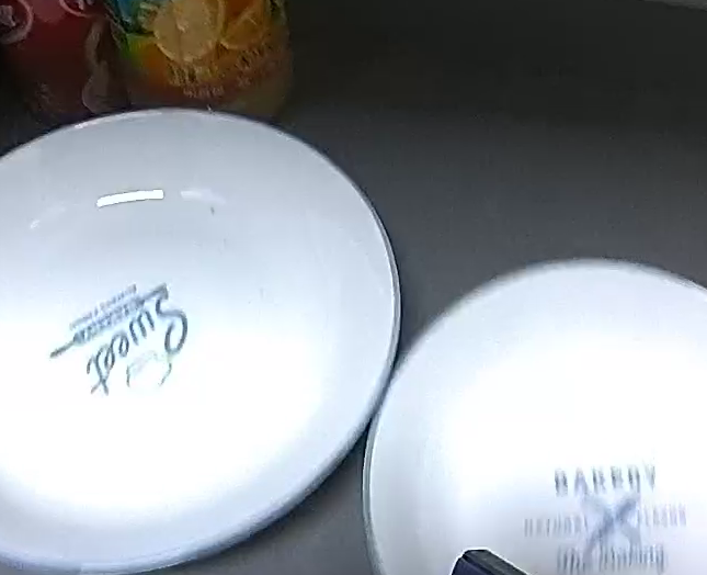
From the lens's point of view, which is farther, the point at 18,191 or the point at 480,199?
the point at 480,199

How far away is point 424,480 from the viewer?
0.844 feet

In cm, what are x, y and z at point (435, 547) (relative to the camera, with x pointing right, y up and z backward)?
(2.8, -8.0, -24.8)

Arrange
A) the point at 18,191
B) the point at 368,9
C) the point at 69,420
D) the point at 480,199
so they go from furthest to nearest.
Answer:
the point at 368,9 > the point at 480,199 > the point at 18,191 > the point at 69,420

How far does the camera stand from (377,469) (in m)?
0.246

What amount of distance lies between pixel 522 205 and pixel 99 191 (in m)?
0.180

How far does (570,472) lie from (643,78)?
0.229 metres

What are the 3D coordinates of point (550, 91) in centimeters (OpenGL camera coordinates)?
(10.1, 9.8, -39.6)

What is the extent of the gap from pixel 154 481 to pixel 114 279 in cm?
9.0

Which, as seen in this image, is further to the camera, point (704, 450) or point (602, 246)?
point (602, 246)

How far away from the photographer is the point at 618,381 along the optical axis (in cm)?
28.6

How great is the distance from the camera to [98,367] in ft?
0.976

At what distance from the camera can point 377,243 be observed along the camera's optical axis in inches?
11.42

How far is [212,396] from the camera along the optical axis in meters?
0.289

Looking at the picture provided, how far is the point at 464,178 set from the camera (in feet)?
1.182

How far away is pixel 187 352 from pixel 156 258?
1.81 inches

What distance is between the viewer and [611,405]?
28.4 centimetres

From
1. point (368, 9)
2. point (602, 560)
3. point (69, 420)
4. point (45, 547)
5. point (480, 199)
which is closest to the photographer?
point (45, 547)

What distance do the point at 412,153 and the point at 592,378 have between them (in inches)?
5.39

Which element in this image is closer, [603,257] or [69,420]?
[69,420]

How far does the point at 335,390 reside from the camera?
26.7cm

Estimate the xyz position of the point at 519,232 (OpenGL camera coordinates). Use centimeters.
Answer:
(7.1, 2.4, -34.3)

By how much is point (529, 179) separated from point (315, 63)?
0.413 ft
